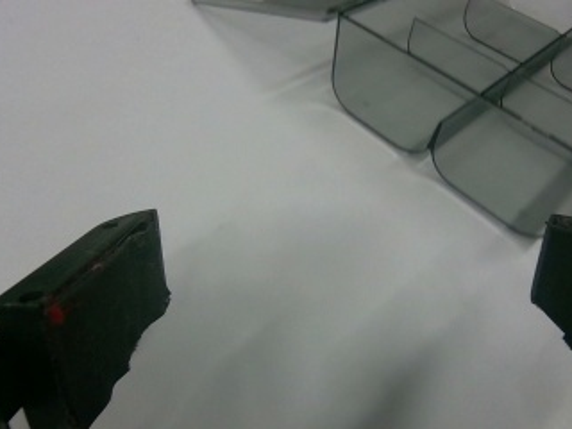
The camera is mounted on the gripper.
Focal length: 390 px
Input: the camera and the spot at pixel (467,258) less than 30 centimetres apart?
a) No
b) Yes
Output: b) Yes
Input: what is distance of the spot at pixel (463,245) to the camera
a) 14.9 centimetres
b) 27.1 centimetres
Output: a) 14.9 centimetres
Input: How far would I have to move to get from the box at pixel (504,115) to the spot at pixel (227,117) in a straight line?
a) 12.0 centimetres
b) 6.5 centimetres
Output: a) 12.0 centimetres
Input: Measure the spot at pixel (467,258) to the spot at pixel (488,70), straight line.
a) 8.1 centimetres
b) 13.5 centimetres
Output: b) 13.5 centimetres
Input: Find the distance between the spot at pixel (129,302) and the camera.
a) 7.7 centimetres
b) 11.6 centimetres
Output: a) 7.7 centimetres
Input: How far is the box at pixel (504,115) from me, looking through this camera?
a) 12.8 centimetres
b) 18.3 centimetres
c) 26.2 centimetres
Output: a) 12.8 centimetres
